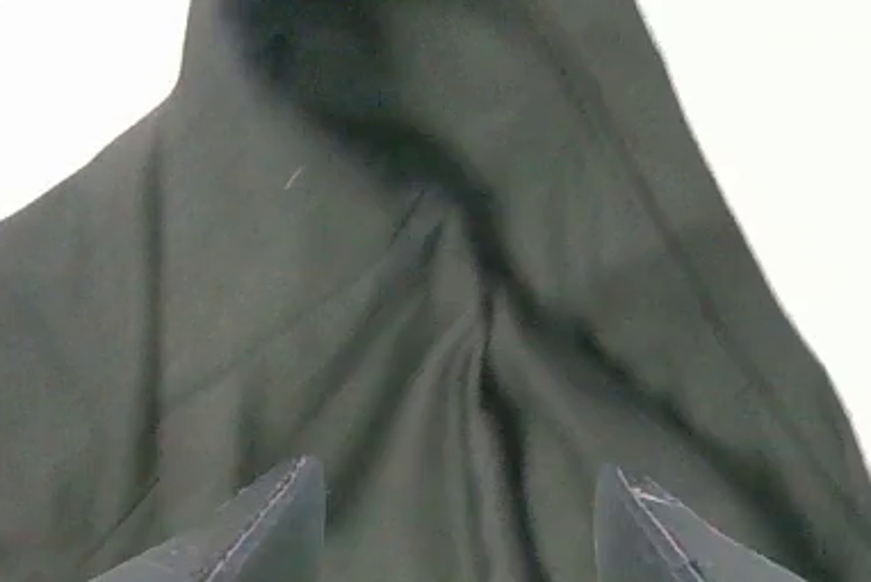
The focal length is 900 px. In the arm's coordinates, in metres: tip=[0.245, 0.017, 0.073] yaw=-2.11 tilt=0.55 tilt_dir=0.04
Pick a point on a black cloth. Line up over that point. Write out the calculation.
Black cloth: pixel (416, 240)
Going straight down, the gripper lands at: (561, 324)
Offset right in the image ~ -0.036 m
Offset up in the image ~ 0.018 m
Image right, in the arm's axes = (cos(yaw), sin(yaw)) = (cos(-2.11), sin(-2.11)) = (-0.513, -0.858)
Image up, in the arm's axes = (-sin(yaw), cos(yaw)) = (0.858, -0.513)
Move = offset right * image right + offset up * image up = -0.036 * (-0.513, -0.858) + 0.018 * (0.858, -0.513) = (0.034, 0.022) m
Target = tip + move = (0.245, 0.017) + (0.034, 0.022) = (0.279, 0.039) m
Length of the move = sqrt(0.034**2 + 0.022**2) = 0.040 m
Already lined up (within 0.02 m)? 0.040 >= 0.02, so no
